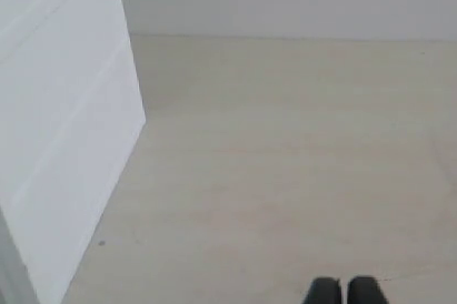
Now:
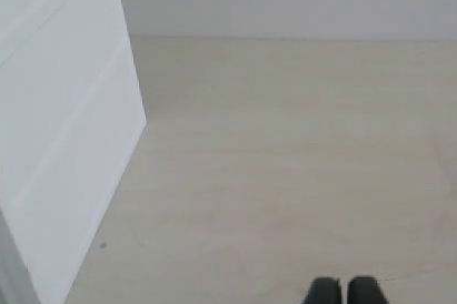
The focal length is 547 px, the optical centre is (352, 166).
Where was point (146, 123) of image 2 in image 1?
[145, 121]
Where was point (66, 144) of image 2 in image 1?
[65, 142]
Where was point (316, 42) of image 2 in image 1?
[316, 42]
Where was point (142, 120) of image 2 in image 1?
[142, 118]
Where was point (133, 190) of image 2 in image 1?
[132, 188]
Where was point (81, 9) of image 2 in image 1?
[82, 6]
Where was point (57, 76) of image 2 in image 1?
[57, 73]
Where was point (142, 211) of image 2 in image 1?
[141, 209]
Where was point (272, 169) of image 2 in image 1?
[272, 168]
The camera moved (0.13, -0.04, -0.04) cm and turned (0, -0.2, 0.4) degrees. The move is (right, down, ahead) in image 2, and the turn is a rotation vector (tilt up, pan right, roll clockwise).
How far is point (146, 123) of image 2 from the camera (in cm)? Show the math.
Same point in image 1: (145, 121)
Lens distortion: small
Corrected for the turn = (145, 121) rotated by (0, 0.2, -0.4) degrees = (147, 122)
Shift in x = 147 - 146 = 1 px, too small to triangulate
Estimated depth ~ 49.4 cm
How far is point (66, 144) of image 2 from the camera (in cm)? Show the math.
Same point in image 1: (65, 142)
Lens distortion: small
Corrected for the turn = (65, 142) rotated by (0, 0.2, -0.4) degrees = (67, 144)
Shift in x = 67 - 66 = 1 px, too small to triangulate
Estimated depth ~ 33.9 cm
